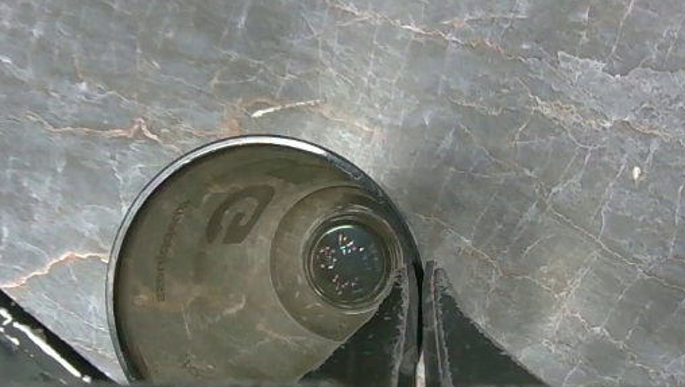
**Relative to the camera, is the spot at pixel <302, 131> farther off than the spot at pixel <159, 223>?**
Yes.

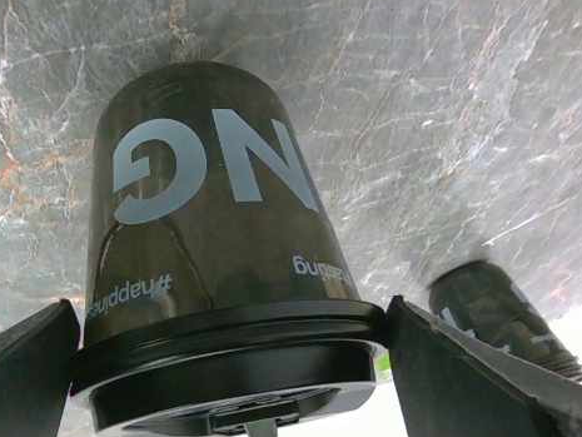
**Relative to the camera, is the spot at pixel <344, 117> farther off than the spot at pixel <311, 309>?**
Yes.

